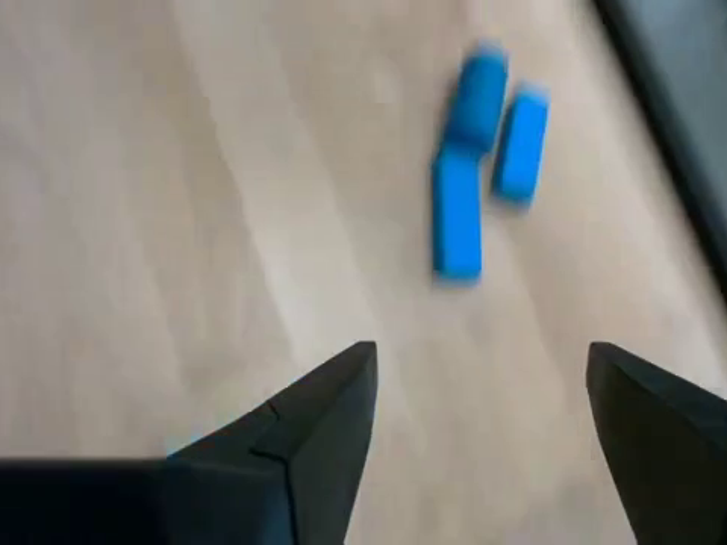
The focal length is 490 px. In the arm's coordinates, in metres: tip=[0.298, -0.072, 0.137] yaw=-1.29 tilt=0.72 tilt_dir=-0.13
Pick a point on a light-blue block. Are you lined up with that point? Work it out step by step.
Light-blue block: at (526, 121)
Going straight down, the gripper lands at: (359, 393)
Error right in the image ≈ 0.096 m
Error up in the image ≈ 0.169 m
Image right, in the arm's axes = (cos(yaw), sin(yaw)) = (cos(-1.29), sin(-1.29)) = (0.277, -0.961)
Image up, in the arm's axes = (-sin(yaw), cos(yaw)) = (0.961, 0.277)
Move = error right × image right + error up × image up = 0.096 × (0.277, -0.961) + 0.169 × (0.961, 0.277) = (0.189, -0.045) m
Target = tip + move = (0.298, -0.072) + (0.189, -0.045) = (0.487, -0.117) m
Distance to move = √(0.189² + (-0.045)²) = 0.194 m
Lined up (within 0.02 m)? 0.194 ≥ 0.02, so no
